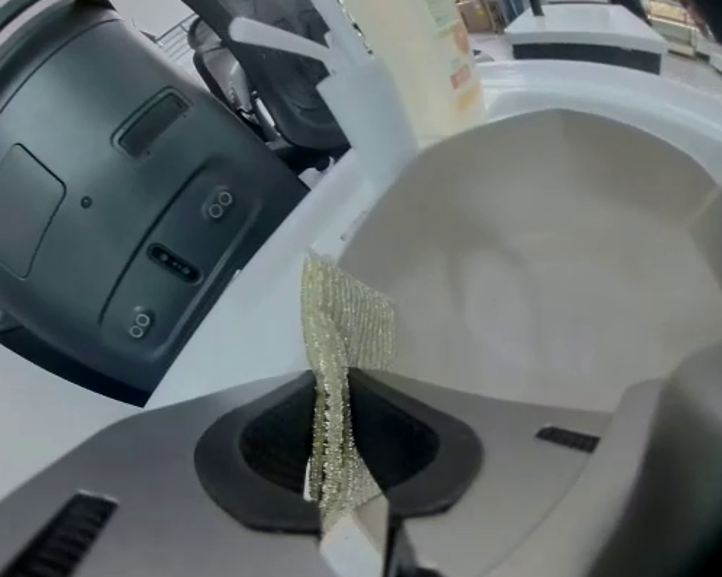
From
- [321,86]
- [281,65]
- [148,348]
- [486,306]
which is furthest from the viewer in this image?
[281,65]

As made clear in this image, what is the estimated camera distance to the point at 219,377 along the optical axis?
0.168 metres

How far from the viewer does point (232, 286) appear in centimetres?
20.8

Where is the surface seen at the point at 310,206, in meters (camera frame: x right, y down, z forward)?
(-0.050, -0.084, 0.210)

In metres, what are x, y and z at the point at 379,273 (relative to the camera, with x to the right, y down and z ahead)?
(0.014, -0.012, 0.167)

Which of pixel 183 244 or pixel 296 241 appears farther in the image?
pixel 183 244

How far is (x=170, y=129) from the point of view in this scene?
0.187 metres

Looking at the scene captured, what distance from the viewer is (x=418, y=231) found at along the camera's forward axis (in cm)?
17.4

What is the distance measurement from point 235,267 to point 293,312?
0.224 meters

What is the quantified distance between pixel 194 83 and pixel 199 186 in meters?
0.188

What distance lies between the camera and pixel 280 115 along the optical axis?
0.411 meters

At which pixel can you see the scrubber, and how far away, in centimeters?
(339, 380), 9.9 centimeters

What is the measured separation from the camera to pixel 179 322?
0.280m

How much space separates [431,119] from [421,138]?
23mm

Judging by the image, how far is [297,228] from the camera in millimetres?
205

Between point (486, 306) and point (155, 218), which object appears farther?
point (155, 218)

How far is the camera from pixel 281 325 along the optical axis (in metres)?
0.171

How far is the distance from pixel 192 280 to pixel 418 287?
322 millimetres
